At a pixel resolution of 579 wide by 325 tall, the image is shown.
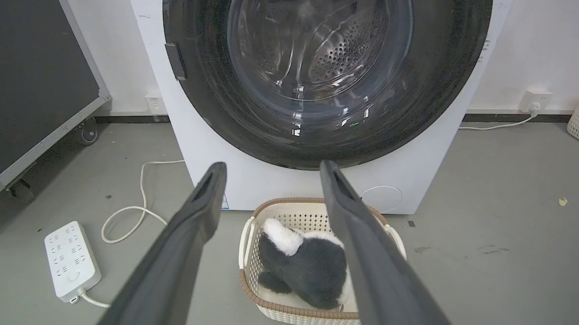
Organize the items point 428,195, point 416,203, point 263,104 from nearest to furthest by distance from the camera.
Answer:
point 263,104
point 416,203
point 428,195

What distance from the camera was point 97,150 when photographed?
3.309 feet

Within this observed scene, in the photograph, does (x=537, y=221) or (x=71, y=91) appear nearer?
(x=537, y=221)

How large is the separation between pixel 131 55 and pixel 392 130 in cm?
106.6

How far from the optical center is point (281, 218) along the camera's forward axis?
0.580m

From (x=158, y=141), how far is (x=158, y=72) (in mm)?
698

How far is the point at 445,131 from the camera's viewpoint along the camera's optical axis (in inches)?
19.51

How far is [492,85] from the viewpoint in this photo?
0.965 m

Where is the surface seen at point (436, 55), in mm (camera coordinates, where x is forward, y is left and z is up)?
(373, -233, 170)

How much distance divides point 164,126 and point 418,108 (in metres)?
1.103

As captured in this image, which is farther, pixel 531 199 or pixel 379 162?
pixel 531 199

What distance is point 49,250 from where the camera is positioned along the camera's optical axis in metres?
0.606

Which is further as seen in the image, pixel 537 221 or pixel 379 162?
pixel 537 221

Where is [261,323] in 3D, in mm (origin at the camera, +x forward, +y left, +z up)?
(507, 59, -343)

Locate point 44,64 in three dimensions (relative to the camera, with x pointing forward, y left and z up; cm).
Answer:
(74.8, 85.7, 34.5)

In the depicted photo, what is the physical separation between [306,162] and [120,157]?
0.876 meters

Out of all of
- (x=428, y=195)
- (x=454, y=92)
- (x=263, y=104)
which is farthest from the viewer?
(x=428, y=195)

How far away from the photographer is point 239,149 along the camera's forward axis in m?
0.500

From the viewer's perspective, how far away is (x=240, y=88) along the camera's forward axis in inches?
17.91

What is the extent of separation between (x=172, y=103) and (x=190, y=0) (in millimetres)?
203

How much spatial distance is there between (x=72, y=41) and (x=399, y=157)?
1.230 metres

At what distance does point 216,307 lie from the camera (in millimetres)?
529

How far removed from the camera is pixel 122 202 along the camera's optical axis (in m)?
0.769
